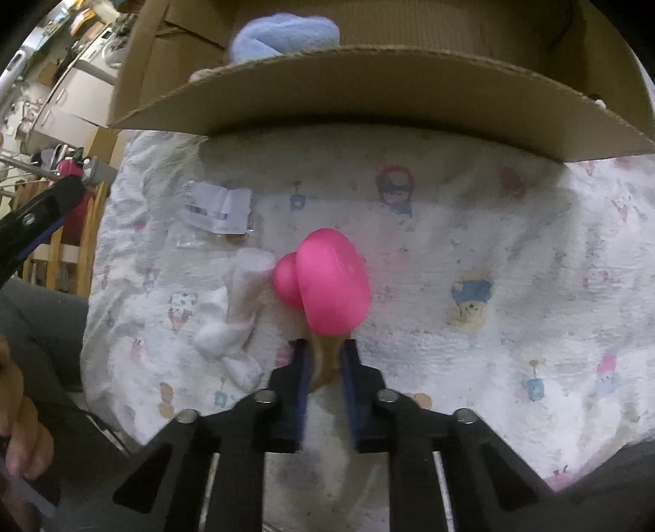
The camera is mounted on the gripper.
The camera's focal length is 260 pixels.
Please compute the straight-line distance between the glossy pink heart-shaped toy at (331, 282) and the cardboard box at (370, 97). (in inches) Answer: ~3.3 inches
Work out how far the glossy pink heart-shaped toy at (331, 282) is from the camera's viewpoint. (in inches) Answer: ~3.8 inches
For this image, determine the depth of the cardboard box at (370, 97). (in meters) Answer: ~0.097 meters
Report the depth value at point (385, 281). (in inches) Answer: ~4.9 inches
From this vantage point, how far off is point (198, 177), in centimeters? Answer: ~16.6 centimeters
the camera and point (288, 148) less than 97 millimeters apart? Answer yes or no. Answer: no
